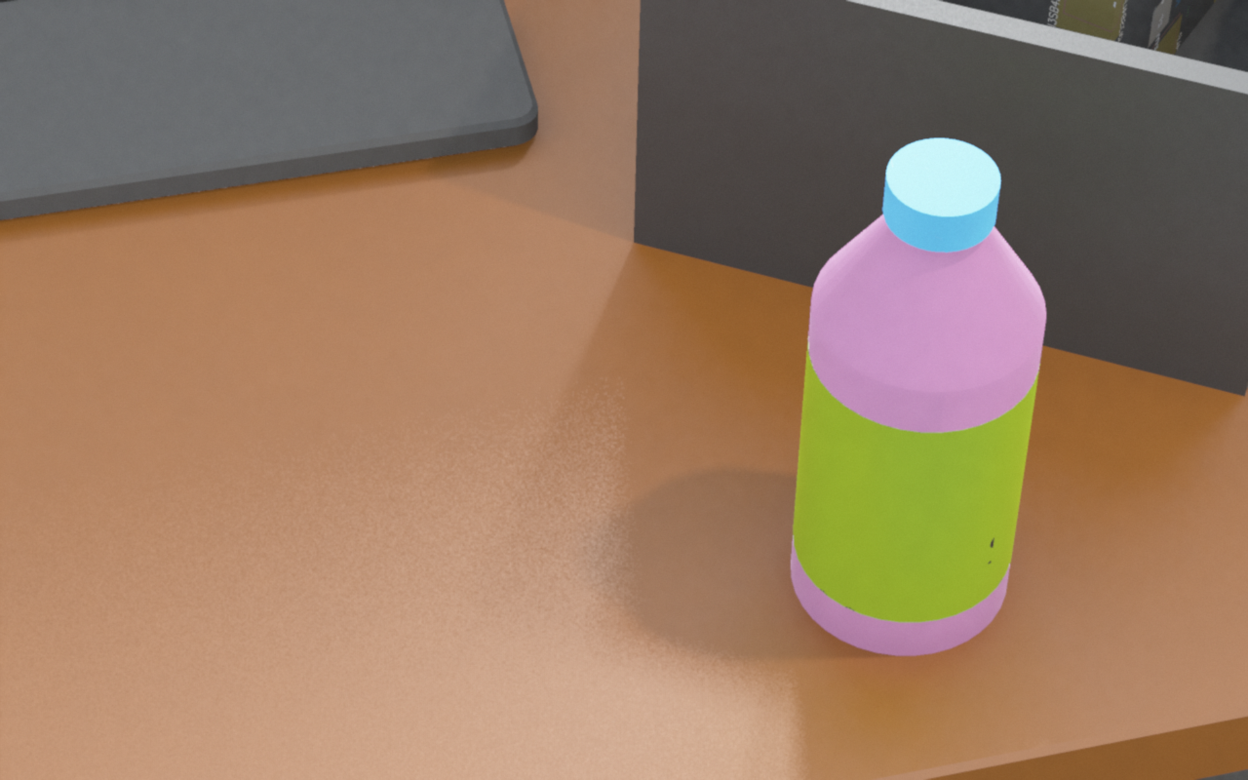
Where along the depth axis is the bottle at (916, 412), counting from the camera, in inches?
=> That's 37.7 in.
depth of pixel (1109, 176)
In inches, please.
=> Around 41.8 in.
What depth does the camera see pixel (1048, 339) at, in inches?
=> Roughly 43.9 in.
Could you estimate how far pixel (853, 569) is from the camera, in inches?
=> Approximately 39.8 in.
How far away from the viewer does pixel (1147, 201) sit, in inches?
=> 41.8 in.
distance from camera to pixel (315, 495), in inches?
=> Close to 42.1 in.
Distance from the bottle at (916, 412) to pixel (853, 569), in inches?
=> roughly 2.8 in
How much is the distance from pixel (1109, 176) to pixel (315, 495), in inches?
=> Around 10.0 in.
